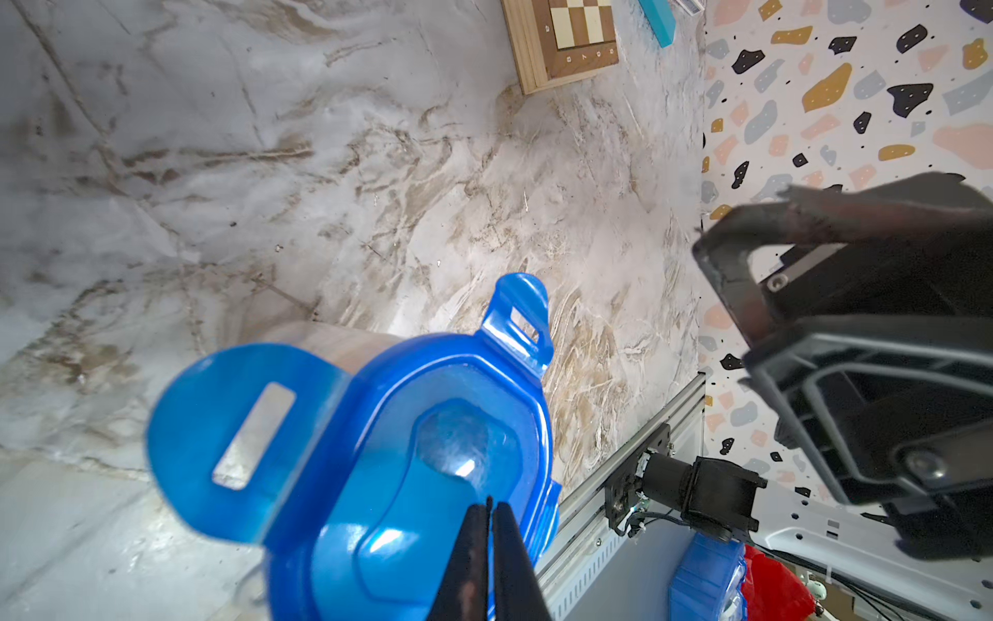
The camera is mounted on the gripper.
**Distance and direction, both horizontal and vertical, from the gripper's aim to the wooden chessboard near x=563, y=42 in cm? A rough figure will do.**
6 centimetres right, 15 centimetres up.

**If the hand keeps moving straight where it points, how far until the fingertips are level with the wooden chessboard near x=563, y=42 in cm? A rough figure will do.**
29 centimetres.

